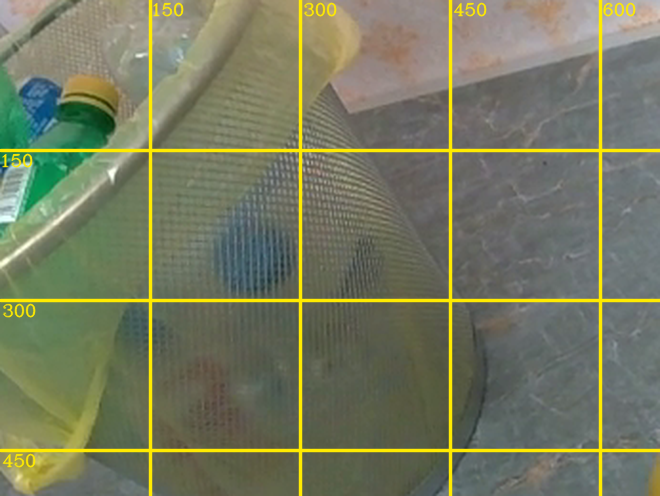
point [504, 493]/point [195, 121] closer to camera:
Point [195, 121].
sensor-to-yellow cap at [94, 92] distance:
37.3 cm.
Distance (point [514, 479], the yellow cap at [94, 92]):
30.1 cm.
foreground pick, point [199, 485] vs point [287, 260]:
Point [287, 260].
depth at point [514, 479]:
41.3 cm.
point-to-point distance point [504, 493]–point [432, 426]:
5.1 cm.
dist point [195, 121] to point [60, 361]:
10.2 cm.
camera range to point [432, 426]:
41.1 cm.
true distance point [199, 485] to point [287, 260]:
13.4 cm.
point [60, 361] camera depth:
27.0 cm.
